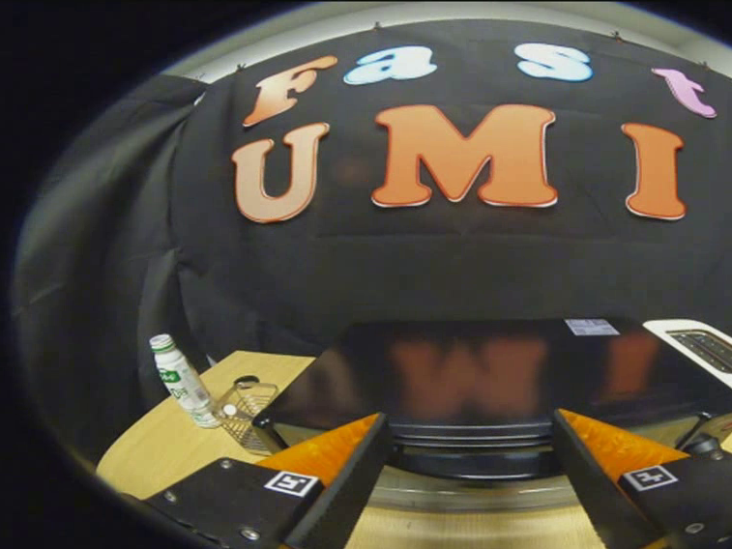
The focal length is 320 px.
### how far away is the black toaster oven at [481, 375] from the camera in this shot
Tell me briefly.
The depth is 8.5 inches.

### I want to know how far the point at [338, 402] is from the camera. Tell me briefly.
Roughly 8.2 inches.

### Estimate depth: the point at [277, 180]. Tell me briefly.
Its depth is about 29.0 inches.

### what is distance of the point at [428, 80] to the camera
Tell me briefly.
Roughly 23.0 inches.

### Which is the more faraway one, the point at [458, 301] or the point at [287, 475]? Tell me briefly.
The point at [458, 301] is further.

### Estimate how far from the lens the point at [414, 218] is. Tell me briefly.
Around 24.7 inches.

